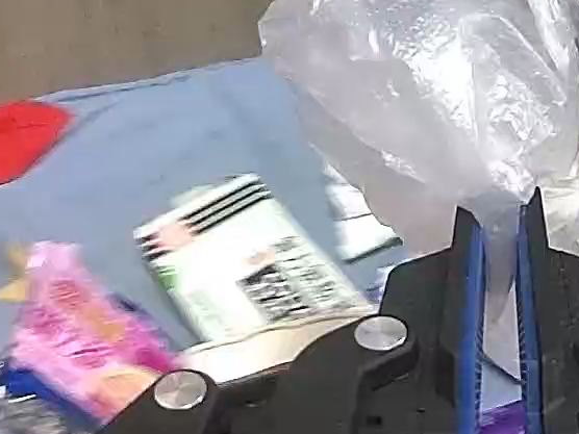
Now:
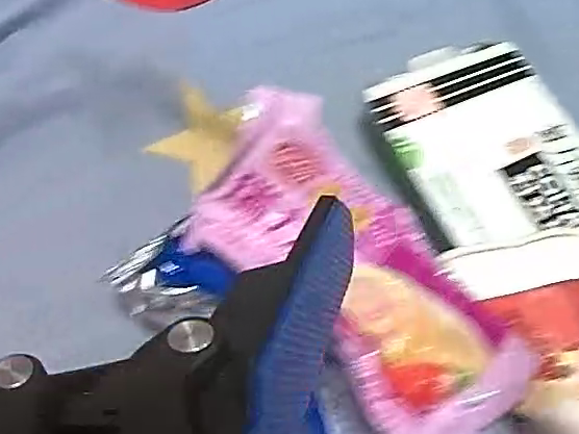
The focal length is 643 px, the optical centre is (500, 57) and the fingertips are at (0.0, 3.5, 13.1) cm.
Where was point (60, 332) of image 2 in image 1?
out of view
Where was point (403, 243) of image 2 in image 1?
[149, 345]
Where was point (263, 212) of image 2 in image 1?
[55, 334]
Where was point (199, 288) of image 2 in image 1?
[35, 397]
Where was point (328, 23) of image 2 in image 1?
[114, 178]
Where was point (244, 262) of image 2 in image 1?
[48, 373]
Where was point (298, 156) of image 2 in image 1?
[68, 290]
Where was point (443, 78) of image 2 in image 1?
[194, 213]
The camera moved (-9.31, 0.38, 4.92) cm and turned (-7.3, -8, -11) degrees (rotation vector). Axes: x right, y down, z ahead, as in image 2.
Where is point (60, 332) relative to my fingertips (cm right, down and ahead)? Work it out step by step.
Match in image 1: out of view, so can't triangulate
Estimated depth ~ 17.8 cm
Right of the camera ~ -16.1 cm
Down from the camera ~ 10.1 cm
Offset = (right, down, depth) - fingertips = (-16.1, 10.1, 17.8) - (0.0, 3.5, 13.1) = (-16.1, 6.6, 4.7) cm
Between the fingers? no
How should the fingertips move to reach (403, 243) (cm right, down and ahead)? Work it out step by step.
Match in image 1: (149, 345)
Lens distortion: too large to triangulate
Estimated depth ~ 18.1 cm
Right of the camera ~ -2.8 cm
Down from the camera ~ 5.4 cm
Offset = (right, down, depth) - fingertips = (-2.8, 5.4, 18.1) - (0.0, 3.5, 13.1) = (-2.8, 1.9, 5.0) cm
Between the fingers? no
